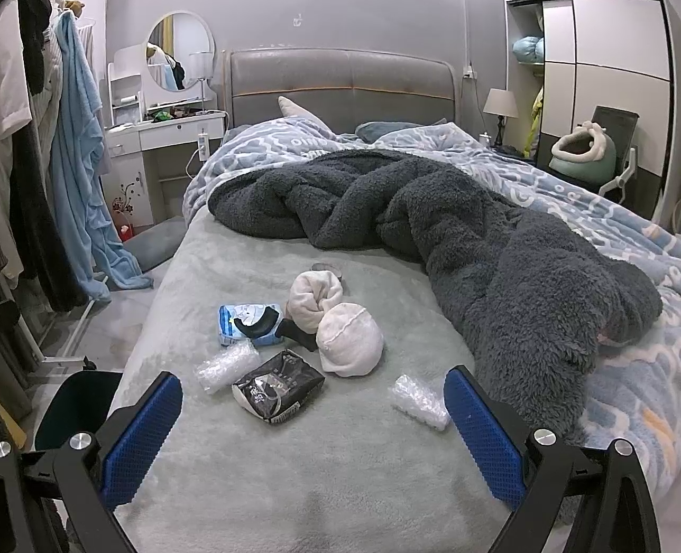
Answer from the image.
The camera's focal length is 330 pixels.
Euclidean point (246,183)–point (477,84) (feet): 7.4
point (337,350)–point (510,116) distance (feet): 8.1
measured depth of point (164,524) (feet): 0.5
point (510,116)/point (246,183) closer to camera: point (246,183)
depth at point (261,31) (feet): 5.1
closer to viewer point (337,350) vs point (477,84): point (337,350)
depth at point (415,73) (feet): 5.9
distance from point (415,73) to point (164,524) (feet): 7.6
